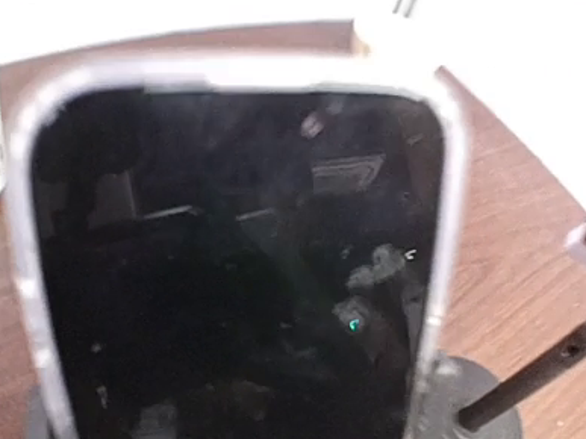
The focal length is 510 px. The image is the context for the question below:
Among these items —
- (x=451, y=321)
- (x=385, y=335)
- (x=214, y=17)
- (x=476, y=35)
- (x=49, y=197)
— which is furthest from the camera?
(x=476, y=35)

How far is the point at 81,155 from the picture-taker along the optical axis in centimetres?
6.7

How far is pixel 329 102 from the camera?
0.077m

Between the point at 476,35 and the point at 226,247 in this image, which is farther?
the point at 476,35

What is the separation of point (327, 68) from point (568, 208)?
0.607 m

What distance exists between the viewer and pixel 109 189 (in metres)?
0.070

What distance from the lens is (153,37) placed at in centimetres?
57.3

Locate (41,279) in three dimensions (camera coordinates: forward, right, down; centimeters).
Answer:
(7.0, -3.8, 0.8)

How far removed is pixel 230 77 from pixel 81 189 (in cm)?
2.7

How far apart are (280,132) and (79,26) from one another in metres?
0.564

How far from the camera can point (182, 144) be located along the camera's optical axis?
7.2cm

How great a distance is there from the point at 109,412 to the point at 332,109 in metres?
0.063

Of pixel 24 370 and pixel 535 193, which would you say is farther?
pixel 535 193

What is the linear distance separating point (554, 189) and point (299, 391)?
23.93 inches

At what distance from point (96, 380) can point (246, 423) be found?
3.0 centimetres

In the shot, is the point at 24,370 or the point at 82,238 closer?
the point at 82,238

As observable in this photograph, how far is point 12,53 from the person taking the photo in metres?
0.503

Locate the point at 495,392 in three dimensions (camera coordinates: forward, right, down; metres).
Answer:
(0.292, 0.130, 0.106)

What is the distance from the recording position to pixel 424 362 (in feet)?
0.324

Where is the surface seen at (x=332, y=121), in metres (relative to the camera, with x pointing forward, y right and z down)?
(0.078, 0.006, -0.015)

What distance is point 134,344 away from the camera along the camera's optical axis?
0.258ft

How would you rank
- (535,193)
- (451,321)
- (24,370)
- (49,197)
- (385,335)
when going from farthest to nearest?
(535,193), (451,321), (24,370), (385,335), (49,197)

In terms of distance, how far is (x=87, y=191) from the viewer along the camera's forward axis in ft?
0.226
